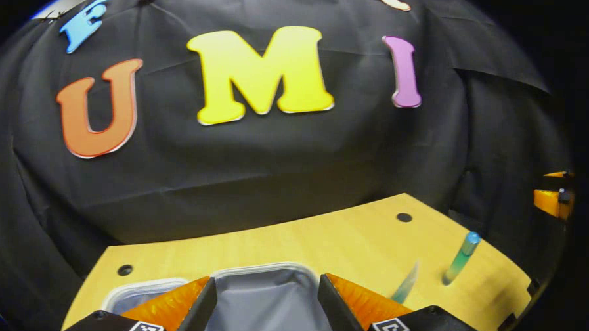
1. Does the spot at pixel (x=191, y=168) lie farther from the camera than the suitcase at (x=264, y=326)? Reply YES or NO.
YES.
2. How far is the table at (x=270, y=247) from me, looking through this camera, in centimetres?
46.8
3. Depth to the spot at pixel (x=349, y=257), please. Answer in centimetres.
41.5
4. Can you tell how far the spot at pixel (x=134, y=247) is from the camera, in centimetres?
43.8
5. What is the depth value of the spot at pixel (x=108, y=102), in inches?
14.3
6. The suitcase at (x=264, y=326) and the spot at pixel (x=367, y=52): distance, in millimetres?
780
